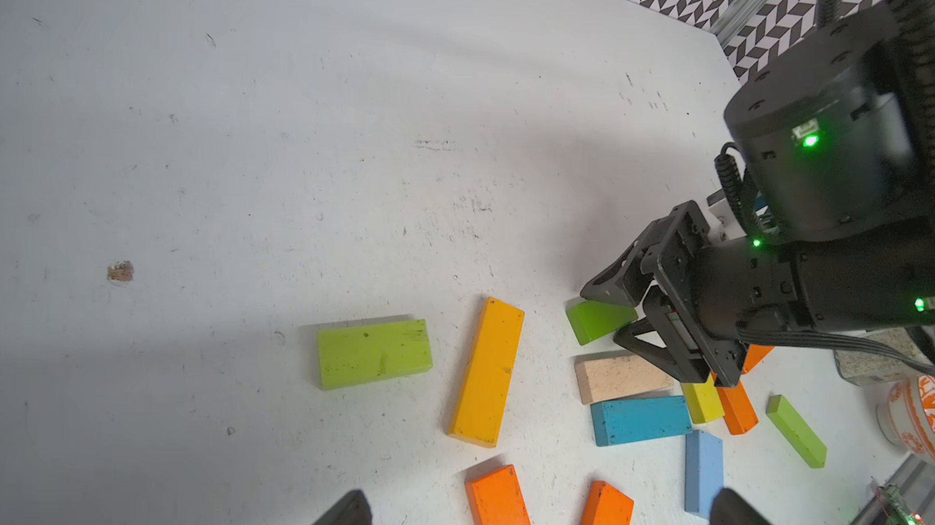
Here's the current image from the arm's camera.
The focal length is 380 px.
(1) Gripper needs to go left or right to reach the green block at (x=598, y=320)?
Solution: right
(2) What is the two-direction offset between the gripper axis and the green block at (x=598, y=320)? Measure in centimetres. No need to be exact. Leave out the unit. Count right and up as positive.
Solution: 6, -8
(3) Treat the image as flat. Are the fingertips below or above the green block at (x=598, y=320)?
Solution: below
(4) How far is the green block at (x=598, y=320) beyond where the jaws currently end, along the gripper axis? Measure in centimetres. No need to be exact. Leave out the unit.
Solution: 20
